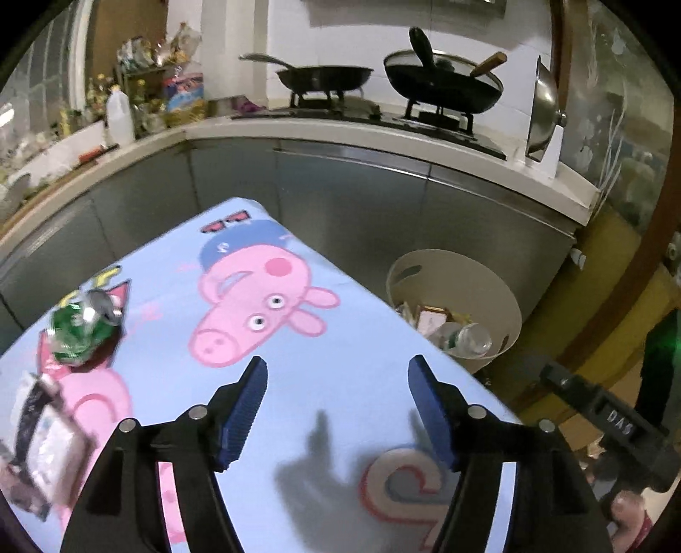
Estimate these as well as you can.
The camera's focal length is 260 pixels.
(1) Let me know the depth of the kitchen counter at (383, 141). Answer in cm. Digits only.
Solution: 46.6
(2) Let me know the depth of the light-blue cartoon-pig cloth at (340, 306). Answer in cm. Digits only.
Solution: 28.1
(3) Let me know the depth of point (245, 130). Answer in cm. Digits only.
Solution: 57.1
